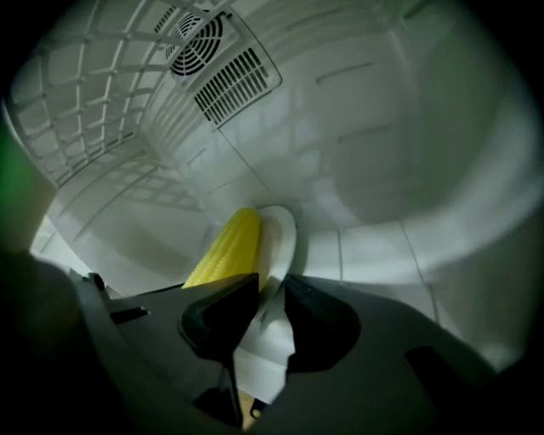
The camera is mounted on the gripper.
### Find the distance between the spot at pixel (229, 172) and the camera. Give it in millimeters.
169 mm

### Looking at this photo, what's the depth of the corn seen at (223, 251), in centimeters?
12.2 cm

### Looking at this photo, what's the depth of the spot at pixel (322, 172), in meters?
0.132 m

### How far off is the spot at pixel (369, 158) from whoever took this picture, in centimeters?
10.4 cm

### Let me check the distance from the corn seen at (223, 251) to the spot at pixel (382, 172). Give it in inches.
7.3 in

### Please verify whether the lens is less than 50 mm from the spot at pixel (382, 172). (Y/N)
N

